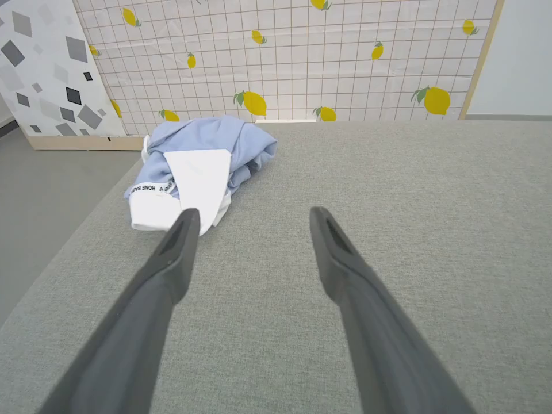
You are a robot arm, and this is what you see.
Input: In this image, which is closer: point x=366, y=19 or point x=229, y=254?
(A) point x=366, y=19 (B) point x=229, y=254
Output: (B) point x=229, y=254
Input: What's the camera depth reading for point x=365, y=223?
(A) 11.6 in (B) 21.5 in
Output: (A) 11.6 in
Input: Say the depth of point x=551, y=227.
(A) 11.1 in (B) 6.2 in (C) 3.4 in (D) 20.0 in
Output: (A) 11.1 in
